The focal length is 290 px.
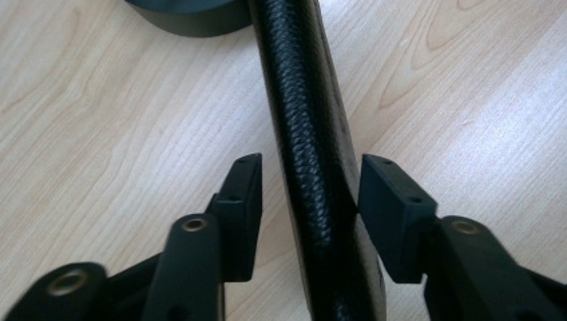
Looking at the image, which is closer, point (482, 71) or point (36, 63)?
point (482, 71)

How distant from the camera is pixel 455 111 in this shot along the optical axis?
0.172 metres

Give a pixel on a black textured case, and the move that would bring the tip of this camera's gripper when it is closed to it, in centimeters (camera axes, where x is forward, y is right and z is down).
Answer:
(304, 134), offset (-2.0, -0.3, -1.6)

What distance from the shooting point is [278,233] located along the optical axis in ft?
0.610

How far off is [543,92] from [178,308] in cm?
21.3

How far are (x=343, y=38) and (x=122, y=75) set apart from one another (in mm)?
157

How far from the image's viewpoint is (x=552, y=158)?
0.535ft

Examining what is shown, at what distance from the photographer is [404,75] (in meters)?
0.178

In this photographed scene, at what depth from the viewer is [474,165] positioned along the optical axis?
169mm

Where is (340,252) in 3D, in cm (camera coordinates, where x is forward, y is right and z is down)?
(8.8, 1.7, 2.8)

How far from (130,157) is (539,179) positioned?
0.845 ft

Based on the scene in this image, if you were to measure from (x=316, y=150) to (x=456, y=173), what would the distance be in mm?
121

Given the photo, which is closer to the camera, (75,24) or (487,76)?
(487,76)

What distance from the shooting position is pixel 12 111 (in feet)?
0.727

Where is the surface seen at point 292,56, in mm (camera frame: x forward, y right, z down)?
(95, 3, -34)

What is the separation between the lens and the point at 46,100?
0.217 m

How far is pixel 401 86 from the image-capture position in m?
0.178

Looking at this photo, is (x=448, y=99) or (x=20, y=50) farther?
(x=20, y=50)
